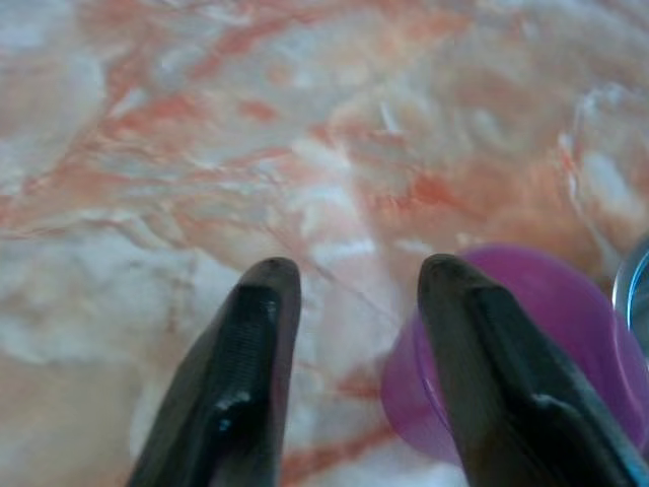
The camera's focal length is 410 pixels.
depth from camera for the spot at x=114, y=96 about 272 mm
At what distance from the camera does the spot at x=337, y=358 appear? about 197 mm
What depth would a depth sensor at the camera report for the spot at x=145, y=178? about 241 mm
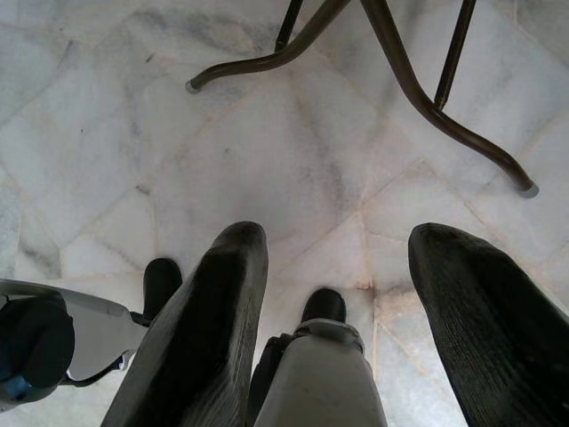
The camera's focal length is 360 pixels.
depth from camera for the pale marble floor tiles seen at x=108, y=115 about 729 mm
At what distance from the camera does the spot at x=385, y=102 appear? about 643 mm
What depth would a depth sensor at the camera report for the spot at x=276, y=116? about 671 mm
